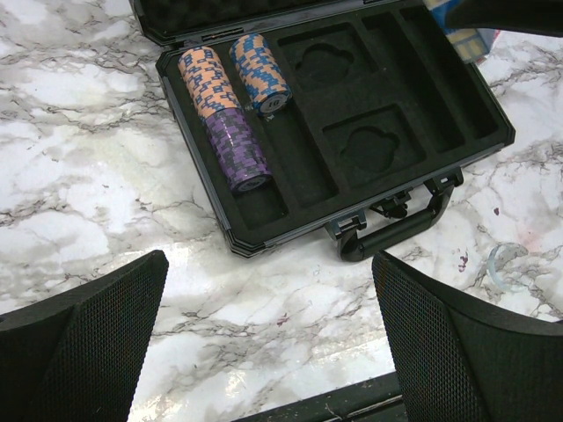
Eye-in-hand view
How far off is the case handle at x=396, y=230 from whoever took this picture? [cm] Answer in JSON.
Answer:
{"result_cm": 35.9}
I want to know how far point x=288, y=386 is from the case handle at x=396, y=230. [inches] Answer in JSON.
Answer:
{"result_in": 7.4}
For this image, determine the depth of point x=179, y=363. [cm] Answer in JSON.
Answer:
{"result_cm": 31.4}
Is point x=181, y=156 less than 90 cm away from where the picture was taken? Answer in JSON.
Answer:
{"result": true}
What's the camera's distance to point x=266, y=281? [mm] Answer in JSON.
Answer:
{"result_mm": 345}
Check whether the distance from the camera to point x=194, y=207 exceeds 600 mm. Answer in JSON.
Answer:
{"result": false}
